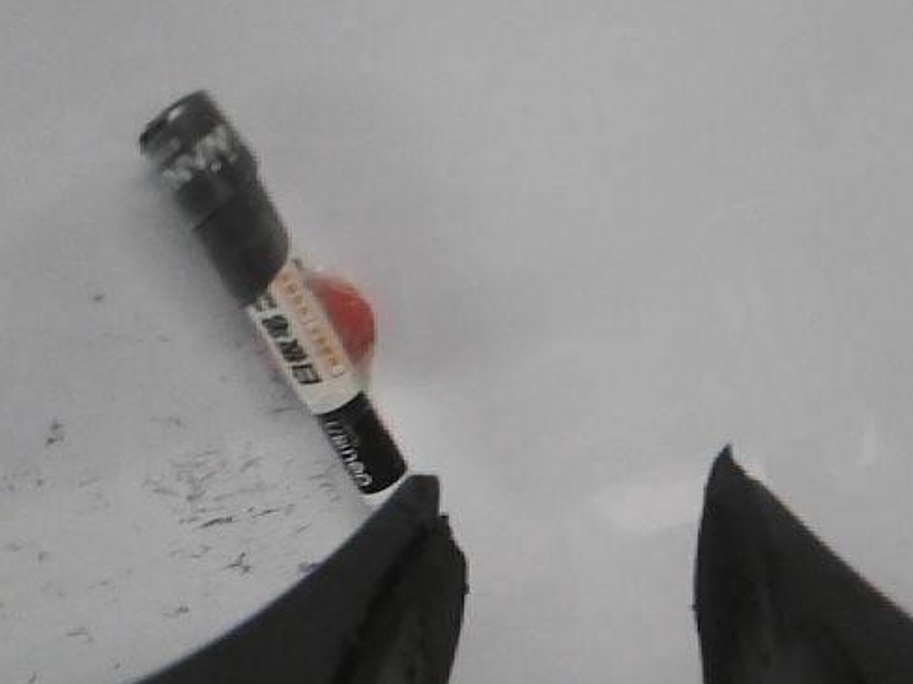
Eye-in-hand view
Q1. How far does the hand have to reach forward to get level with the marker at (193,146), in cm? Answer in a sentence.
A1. The forward offset of the marker at (193,146) from the gripper's fingertips along the gripper's axis is 10.8 cm.

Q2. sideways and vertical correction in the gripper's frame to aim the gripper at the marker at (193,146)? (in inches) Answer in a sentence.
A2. The in-plane displacement from the gripper axis to the marker at (193,146) amounts to 3.3 in to the left and 1.5 in up.

